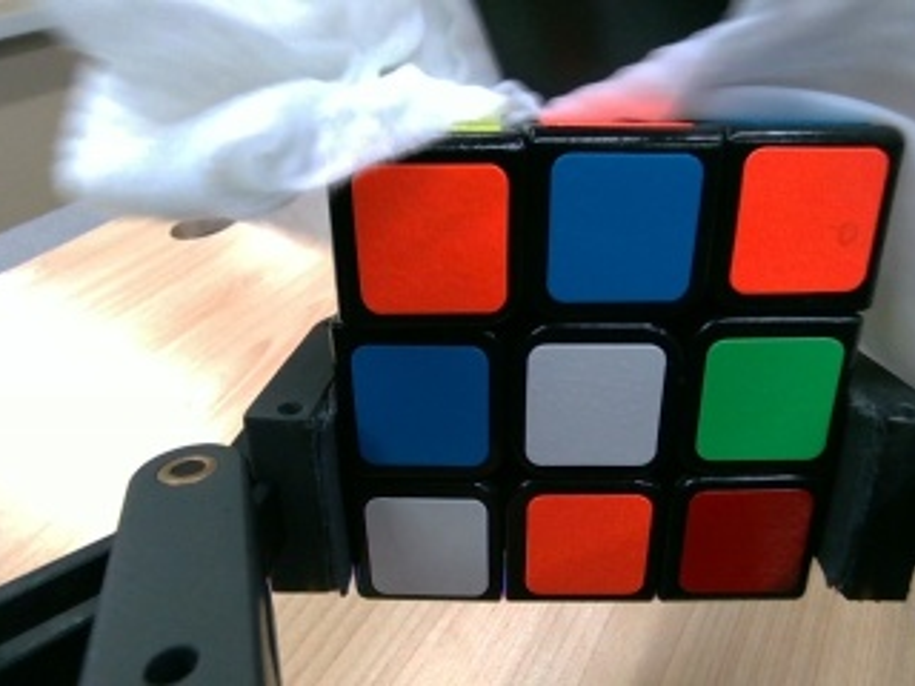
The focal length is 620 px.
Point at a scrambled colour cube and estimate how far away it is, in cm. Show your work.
Position in the image: (601, 381)
Edge pixels: (338, 361), (850, 361)
Size in the image = 850 - 338 = 512 px
Physical size: about 6.2 cm
Depth = focal length * physical size / size in the image = 620 * 6.2 / 512 = 7.5 cm
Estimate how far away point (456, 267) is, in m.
0.07
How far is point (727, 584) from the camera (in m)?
0.08
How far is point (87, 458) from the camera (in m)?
0.26
